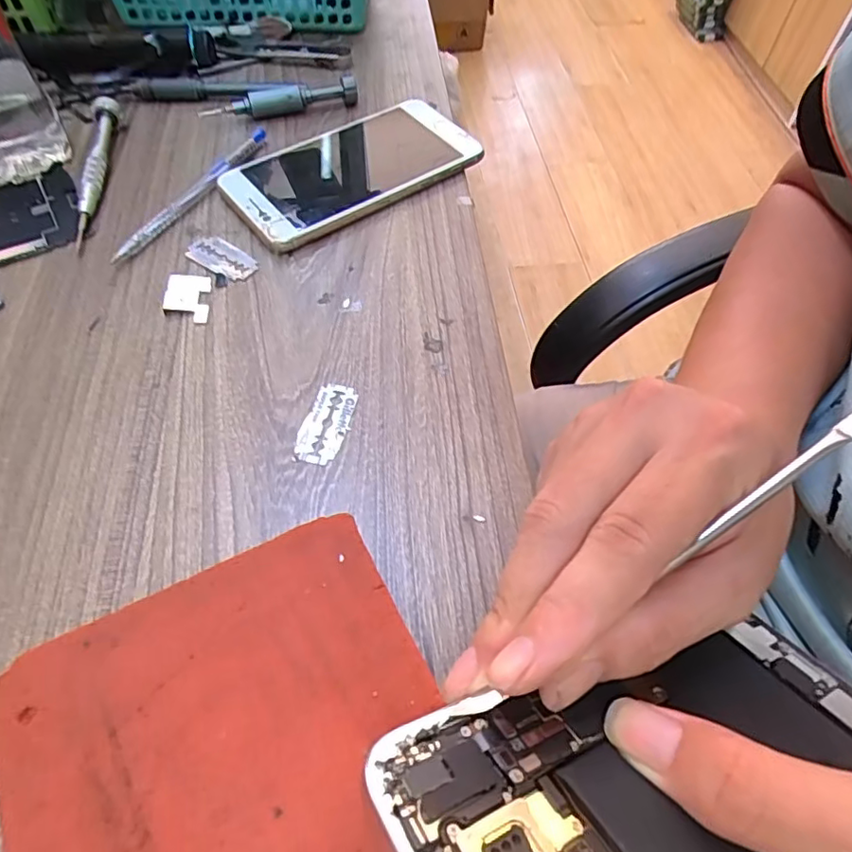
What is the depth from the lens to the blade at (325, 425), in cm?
26.3
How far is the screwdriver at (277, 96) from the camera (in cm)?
39.0
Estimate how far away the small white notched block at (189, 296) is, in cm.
30.2
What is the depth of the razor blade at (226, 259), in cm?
32.0
